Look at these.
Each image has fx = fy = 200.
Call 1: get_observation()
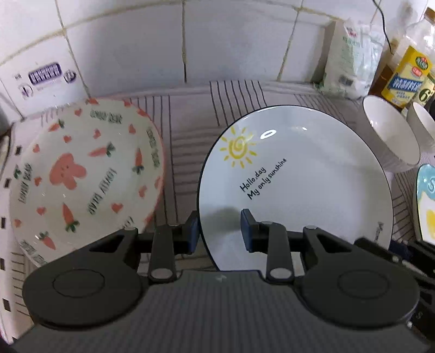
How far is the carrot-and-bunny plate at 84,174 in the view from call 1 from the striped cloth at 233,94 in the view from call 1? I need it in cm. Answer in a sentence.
That's roughly 21.3 cm.
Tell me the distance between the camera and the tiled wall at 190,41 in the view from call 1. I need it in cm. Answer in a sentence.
The camera is 22.4 cm from the tiled wall at 190,41 in the view from call 1.
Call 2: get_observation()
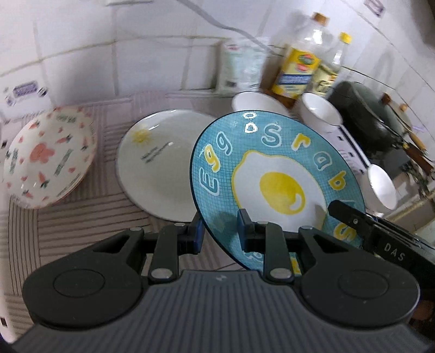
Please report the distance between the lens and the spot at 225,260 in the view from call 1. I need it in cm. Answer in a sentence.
It's 13.0 cm away.
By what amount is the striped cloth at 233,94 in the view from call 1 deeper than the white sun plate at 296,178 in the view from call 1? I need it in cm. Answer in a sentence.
The striped cloth at 233,94 in the view from call 1 sits 8.6 cm further back.
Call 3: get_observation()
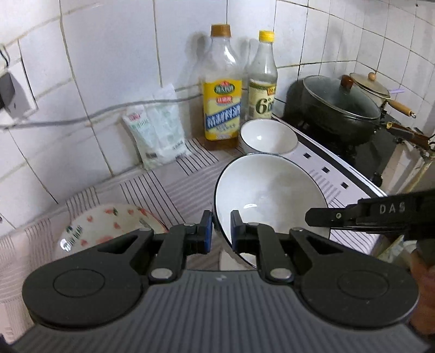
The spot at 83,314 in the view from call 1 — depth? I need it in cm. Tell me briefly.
Close to 3.5 cm.
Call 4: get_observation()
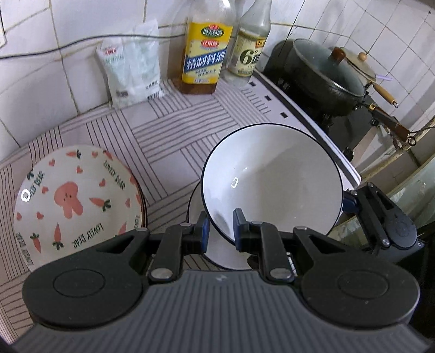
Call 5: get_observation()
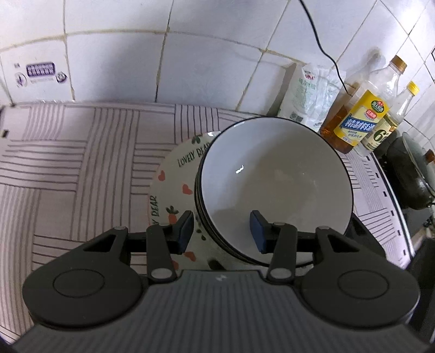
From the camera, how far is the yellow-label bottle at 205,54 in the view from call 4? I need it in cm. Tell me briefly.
32.2 cm from the camera.
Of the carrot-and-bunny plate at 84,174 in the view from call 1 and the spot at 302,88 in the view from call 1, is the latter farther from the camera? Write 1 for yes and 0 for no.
1
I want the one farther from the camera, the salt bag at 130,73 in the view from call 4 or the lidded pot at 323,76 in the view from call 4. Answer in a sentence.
That's the lidded pot.
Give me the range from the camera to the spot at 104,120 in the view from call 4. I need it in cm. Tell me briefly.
32.5 cm, roughly.
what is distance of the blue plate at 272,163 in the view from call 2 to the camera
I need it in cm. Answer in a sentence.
It's 22.4 cm away.
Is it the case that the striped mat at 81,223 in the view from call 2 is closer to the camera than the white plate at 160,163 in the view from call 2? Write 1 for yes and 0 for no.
1
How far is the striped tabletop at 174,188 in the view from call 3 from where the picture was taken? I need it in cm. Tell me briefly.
Maybe 37.8 cm.
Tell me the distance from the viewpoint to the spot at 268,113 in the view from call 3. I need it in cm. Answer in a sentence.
I'd say 45.4 cm.
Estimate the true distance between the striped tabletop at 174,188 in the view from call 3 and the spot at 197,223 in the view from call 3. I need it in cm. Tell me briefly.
Approximately 9.0 cm.
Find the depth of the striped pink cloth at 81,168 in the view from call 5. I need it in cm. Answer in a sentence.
I'd estimate 21.6 cm.
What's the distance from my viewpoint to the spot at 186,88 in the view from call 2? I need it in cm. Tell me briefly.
Around 44.7 cm.
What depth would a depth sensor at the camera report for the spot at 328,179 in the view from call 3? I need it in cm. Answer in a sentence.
The depth is 39.2 cm.
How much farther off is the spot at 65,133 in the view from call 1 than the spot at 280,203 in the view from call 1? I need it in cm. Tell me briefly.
Approximately 3.0 cm.
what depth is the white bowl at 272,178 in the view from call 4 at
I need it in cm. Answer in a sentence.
That's 18.5 cm.
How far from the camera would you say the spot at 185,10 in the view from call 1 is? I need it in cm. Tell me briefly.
Roughly 18.5 cm from the viewpoint.
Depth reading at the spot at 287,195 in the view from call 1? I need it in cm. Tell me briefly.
Depth: 17.4 cm.
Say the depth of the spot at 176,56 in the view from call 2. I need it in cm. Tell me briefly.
About 36.7 cm from the camera.
